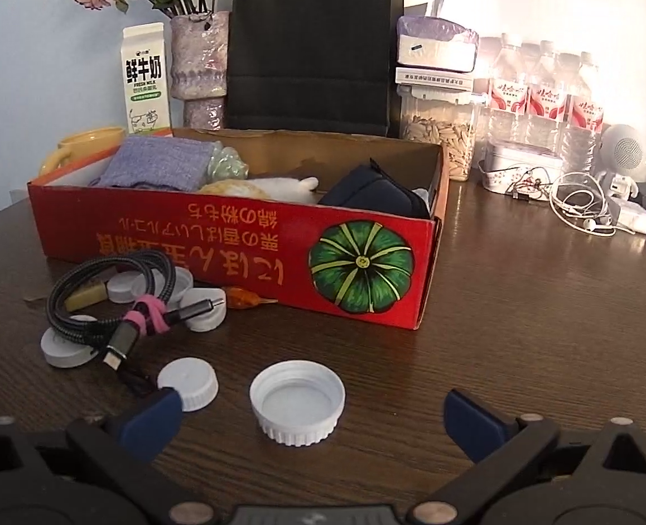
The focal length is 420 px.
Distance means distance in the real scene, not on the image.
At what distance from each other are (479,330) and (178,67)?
611 millimetres

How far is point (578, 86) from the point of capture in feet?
1.65

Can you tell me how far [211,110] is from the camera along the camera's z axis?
0.65m

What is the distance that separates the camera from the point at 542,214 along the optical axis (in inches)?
17.87

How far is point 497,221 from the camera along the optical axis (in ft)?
1.39

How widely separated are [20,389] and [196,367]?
111mm

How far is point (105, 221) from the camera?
0.28 meters

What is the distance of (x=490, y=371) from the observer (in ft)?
0.70

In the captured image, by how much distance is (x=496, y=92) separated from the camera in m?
0.54

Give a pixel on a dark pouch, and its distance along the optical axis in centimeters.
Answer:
[370,195], 29.0 centimeters

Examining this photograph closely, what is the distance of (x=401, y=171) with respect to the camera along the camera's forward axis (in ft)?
1.40

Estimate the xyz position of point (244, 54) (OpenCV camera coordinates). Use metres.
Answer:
(-0.120, -0.326, 0.584)

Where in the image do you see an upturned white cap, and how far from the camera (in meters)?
(297, 409), 0.175 meters

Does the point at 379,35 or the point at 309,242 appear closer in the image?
the point at 309,242

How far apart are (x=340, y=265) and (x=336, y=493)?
12.6cm

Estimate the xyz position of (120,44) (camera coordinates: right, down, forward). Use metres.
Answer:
(-0.448, -0.498, 0.758)

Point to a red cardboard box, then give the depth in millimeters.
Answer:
(231,249), 254 millimeters

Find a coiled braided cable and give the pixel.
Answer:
(108, 299)

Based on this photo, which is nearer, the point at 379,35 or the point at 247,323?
the point at 247,323

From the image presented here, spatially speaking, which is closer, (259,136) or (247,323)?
(247,323)

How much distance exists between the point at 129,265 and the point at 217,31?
1.602 ft
